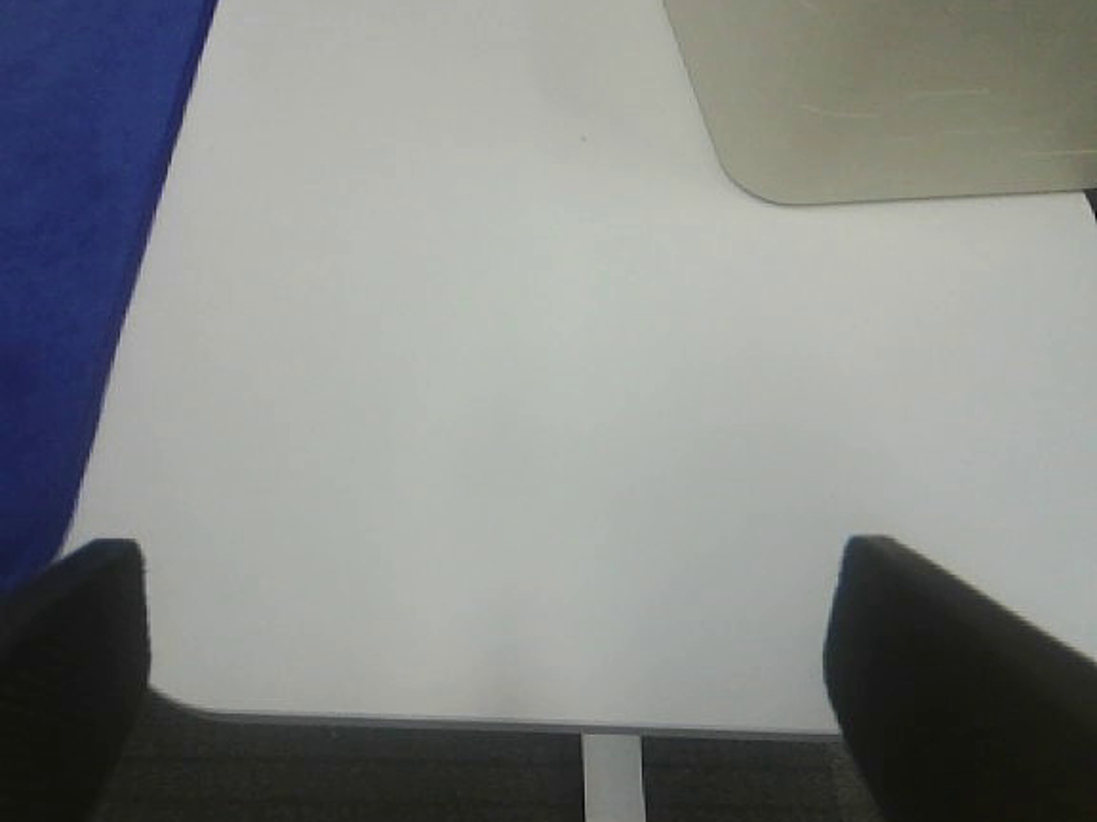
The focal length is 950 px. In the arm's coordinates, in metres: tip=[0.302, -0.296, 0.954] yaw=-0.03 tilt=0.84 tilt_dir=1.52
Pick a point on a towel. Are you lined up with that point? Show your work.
Towel: at (12, 240)
Where the gripper would land if lowered straight down: (454, 757)
Error right in the image ≈ -0.187 m
Error up in the image ≈ 0.202 m
Image right, in the arm's axes = (cos(yaw), sin(yaw)) = (cos(-0.03), sin(-0.03)) = (1.000, -0.030)
Image up, in the arm's axes = (-sin(yaw), cos(yaw)) = (0.030, 1.000)
Move = error right × image right + error up × image up = -0.187 × (1.000, -0.030) + 0.202 × (0.030, 1.000) = (-0.181, 0.208) m
New position = tip + move = (0.302, -0.296) + (-0.181, 0.208) = (0.121, -0.088) m
Distance to move = √((-0.181)² + 0.208²) = 0.276 m
Lined up (within 0.02 m)? 0.276 ≥ 0.02, so no
